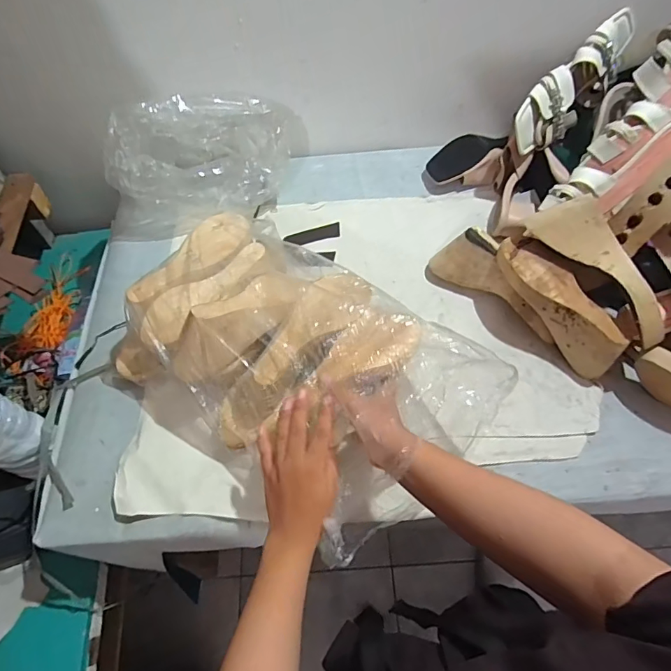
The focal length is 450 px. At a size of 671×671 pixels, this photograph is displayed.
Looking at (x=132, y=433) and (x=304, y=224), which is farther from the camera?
(x=304, y=224)

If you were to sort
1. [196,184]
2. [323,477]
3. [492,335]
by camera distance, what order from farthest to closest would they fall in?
[196,184]
[492,335]
[323,477]

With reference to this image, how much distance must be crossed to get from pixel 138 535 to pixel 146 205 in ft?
1.647

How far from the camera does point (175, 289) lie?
0.573m

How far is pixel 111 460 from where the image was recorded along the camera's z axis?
59.5cm

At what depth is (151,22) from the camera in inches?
27.15

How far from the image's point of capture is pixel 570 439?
1.939 ft

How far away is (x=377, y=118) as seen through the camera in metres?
0.873

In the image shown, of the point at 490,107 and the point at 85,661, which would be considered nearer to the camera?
the point at 85,661

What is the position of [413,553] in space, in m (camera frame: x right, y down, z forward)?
(0.208, 0.582, 1.202)

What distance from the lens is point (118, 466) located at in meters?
0.582

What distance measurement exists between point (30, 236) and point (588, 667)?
3.589 feet

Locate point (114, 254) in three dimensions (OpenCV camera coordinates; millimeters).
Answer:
(-383, -141, 778)

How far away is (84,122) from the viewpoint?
884 mm

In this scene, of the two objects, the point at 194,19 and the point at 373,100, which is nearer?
the point at 194,19

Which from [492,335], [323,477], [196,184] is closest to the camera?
[323,477]

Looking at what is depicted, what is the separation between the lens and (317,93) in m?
0.844

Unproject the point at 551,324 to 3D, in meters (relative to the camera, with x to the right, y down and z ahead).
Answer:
(0.295, -0.015, 0.615)

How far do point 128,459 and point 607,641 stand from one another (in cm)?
54.0

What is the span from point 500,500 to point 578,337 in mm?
326

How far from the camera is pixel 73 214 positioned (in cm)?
97.4

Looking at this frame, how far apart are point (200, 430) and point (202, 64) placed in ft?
1.936

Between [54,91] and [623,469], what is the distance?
1.107m
